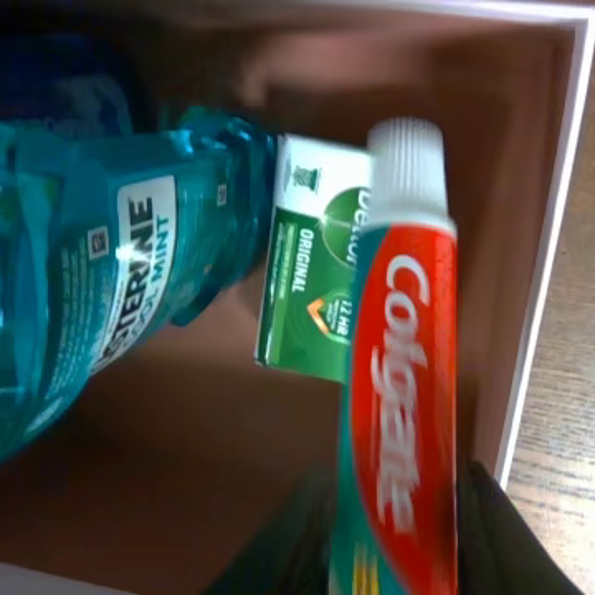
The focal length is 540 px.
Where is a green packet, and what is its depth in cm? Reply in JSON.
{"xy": [324, 167], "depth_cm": 17.9}
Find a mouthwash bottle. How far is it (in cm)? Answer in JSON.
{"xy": [48, 242], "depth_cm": 9.7}
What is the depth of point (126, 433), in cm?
26.0
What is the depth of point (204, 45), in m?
0.197
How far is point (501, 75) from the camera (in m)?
0.185
